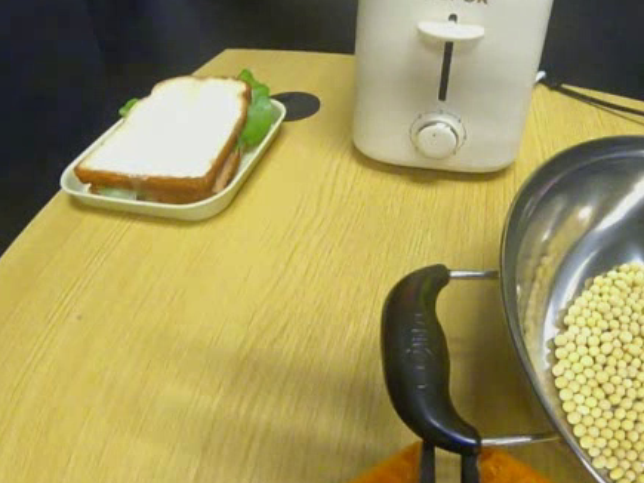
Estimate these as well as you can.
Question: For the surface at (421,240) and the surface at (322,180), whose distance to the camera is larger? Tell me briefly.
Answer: My answer is the surface at (322,180).

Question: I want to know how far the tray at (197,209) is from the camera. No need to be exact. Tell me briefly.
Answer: Roughly 281 mm.

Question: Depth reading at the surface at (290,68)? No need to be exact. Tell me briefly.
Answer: Maybe 470 mm.

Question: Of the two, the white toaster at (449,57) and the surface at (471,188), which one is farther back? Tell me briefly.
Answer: It's the surface at (471,188).

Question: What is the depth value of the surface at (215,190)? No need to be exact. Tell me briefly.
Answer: 289 mm, roughly.

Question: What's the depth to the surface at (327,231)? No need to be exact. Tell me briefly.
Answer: It's roughly 280 mm from the lens.

